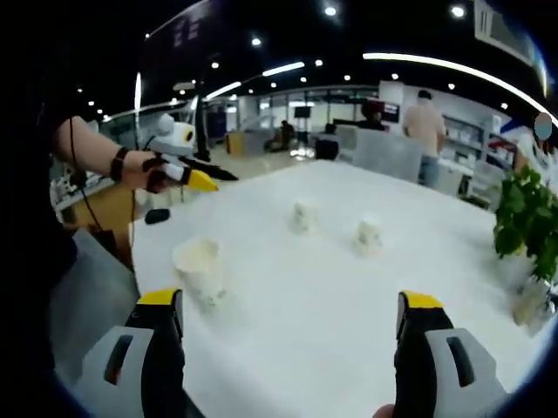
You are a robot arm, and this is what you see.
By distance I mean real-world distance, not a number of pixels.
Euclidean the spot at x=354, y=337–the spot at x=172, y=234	491 millimetres
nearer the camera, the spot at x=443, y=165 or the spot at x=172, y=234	The spot at x=172, y=234
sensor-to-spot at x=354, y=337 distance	211 millimetres
